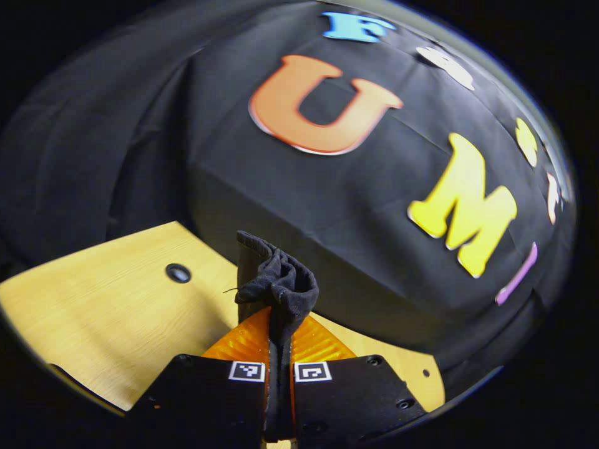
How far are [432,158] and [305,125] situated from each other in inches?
11.74

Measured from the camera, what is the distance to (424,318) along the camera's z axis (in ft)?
1.470

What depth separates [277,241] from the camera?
17.22 inches

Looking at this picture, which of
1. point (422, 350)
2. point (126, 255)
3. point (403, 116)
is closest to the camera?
point (126, 255)

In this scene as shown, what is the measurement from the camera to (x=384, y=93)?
1.152 feet

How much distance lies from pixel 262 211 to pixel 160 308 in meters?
0.299

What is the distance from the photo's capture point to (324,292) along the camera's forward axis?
465 millimetres

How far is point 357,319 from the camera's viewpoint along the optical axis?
48.6cm

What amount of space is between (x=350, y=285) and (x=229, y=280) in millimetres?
282

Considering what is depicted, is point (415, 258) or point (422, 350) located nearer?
point (415, 258)

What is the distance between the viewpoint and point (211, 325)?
0.879 feet

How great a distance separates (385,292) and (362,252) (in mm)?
143

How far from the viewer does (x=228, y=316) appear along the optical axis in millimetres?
311

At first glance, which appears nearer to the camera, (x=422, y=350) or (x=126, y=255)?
(x=126, y=255)

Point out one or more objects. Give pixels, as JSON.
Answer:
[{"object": "dark jeans", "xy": [277, 280]}, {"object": "wooden tabletop", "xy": [105, 305]}]

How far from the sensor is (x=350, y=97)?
1.186 ft

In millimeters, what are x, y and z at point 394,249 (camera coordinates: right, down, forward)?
(214, 63, 410)

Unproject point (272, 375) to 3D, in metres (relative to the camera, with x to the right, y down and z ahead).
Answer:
(-0.009, 0.070, 0.058)
